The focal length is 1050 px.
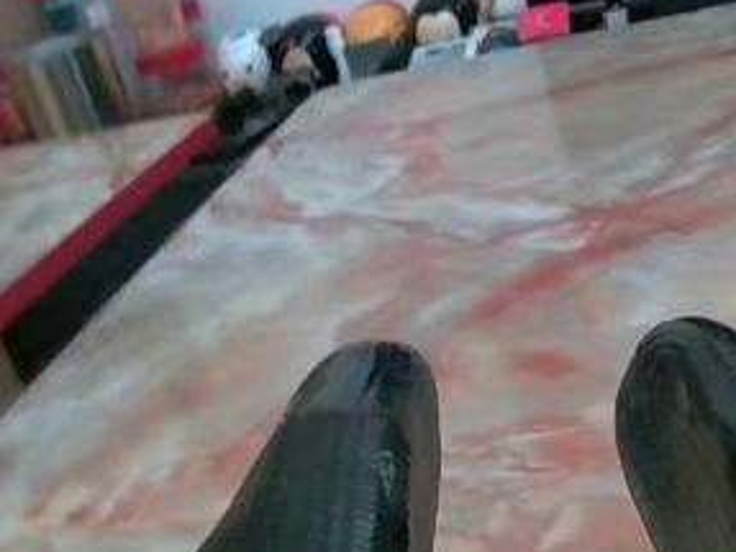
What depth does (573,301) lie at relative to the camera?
0.420 m

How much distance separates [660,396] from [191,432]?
34.1cm

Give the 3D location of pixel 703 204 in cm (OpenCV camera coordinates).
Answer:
(15.6, -3.3, 46.9)

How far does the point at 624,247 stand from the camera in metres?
0.451

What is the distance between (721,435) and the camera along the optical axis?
76 millimetres

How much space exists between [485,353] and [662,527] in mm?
308

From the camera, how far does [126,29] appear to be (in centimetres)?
152.9

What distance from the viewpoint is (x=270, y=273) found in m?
0.553

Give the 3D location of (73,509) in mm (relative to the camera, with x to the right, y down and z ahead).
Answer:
(-109, 87, 391)

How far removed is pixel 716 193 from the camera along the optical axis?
18.75 inches

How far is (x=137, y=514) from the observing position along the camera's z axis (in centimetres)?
37.3

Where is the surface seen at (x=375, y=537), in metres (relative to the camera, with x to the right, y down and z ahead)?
(0.001, 0.017, 0.066)

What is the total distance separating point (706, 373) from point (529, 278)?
369mm

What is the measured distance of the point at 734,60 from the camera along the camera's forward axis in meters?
0.658

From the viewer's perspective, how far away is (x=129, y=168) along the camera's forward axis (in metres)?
0.848
